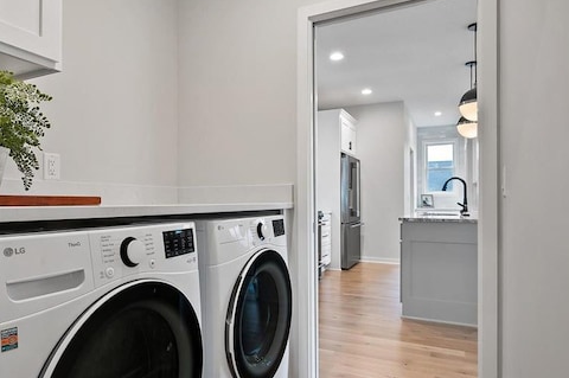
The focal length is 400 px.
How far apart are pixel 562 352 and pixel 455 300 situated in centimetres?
280

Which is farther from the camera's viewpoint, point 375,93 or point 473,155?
point 473,155

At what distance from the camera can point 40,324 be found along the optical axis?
738mm

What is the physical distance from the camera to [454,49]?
4655 mm

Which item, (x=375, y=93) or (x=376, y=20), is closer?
(x=376, y=20)

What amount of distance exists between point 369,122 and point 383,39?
2.86 m

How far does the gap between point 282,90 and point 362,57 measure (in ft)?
9.93

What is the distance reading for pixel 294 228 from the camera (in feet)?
6.81

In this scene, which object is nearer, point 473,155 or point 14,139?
point 14,139

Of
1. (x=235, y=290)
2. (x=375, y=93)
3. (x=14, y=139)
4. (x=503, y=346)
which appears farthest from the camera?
(x=375, y=93)

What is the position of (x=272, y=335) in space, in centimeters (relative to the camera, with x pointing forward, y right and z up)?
(176, -6, -66)

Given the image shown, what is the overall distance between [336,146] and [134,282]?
5.36 metres

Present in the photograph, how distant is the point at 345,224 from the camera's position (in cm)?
614

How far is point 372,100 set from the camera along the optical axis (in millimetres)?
6845

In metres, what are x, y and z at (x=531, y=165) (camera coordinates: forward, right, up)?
(1.16, 0.68, 0.06)

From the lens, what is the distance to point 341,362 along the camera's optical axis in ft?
8.24

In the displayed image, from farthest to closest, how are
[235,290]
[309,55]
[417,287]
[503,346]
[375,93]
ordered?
[375,93] > [417,287] > [309,55] > [503,346] > [235,290]

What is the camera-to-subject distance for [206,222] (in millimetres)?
1359

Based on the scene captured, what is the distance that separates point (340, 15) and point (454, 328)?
2595mm

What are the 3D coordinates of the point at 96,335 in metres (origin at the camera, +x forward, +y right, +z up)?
(0.87, -0.44, -0.34)

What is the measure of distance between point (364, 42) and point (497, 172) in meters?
3.04

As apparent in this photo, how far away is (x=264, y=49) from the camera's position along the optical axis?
220 centimetres

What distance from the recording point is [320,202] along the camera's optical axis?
247 inches
